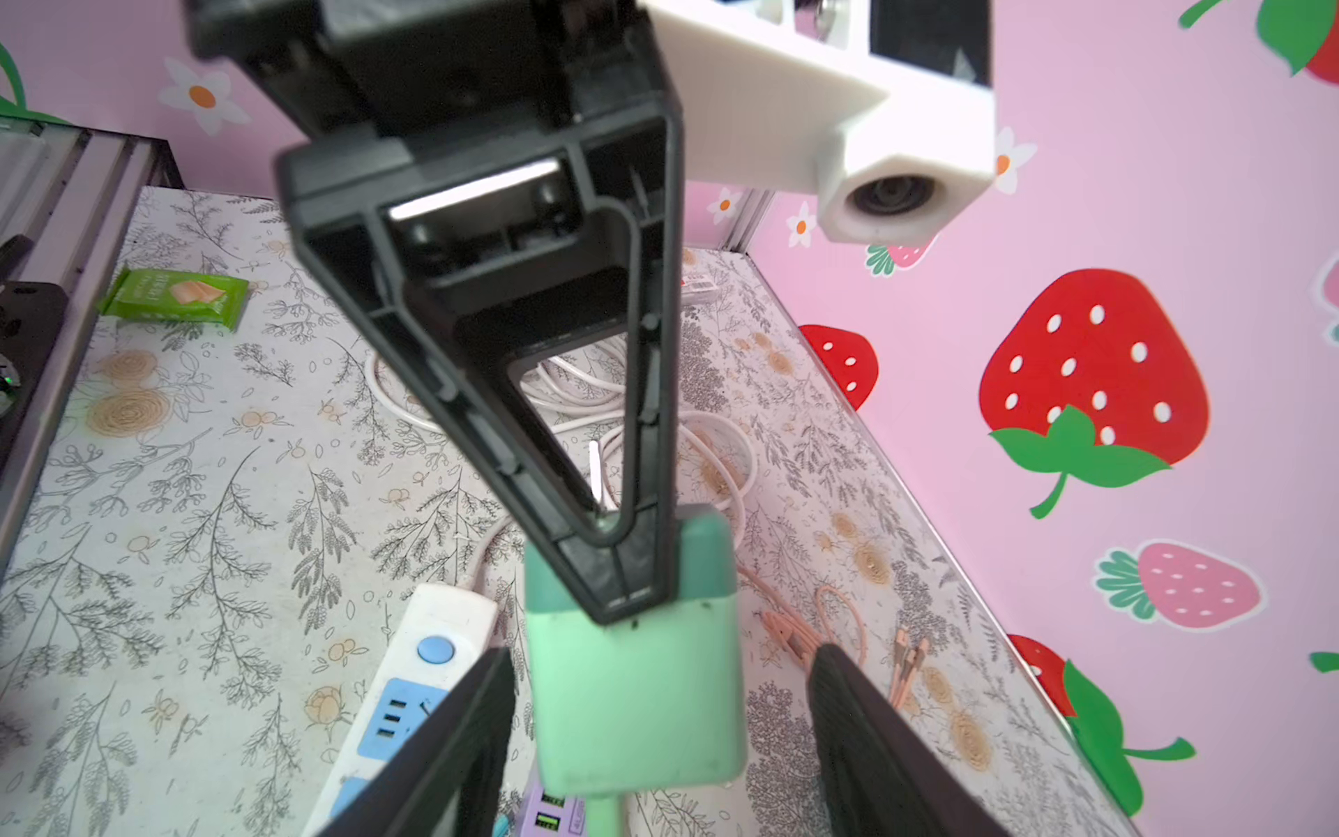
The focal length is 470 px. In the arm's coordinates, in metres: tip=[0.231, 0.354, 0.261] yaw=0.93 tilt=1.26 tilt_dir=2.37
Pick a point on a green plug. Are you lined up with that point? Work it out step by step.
Green plug: pixel (637, 696)
Where the gripper would land if lowered straight down: (655, 676)
Gap right in the image ≈ -0.006 m
Gap up in the image ≈ -0.004 m
Image right, in the arm's axes = (cos(yaw), sin(yaw)) = (cos(0.93), sin(0.93)) = (0.598, 0.802)
Image up, in the arm's axes = (-sin(yaw), cos(yaw)) = (-0.802, 0.598)
Move = gap right × image right + gap up × image up = -0.006 × (0.598, 0.802) + (-0.004) × (-0.802, 0.598) = (0.000, -0.007) m
Goal = tip + move = (0.231, 0.354) + (0.000, -0.007) = (0.231, 0.347) m
Distance to move = √(0.000² + (-0.007)²) = 0.007 m
Lined up (within 0.02 m)? 0.007 < 0.02, so yes
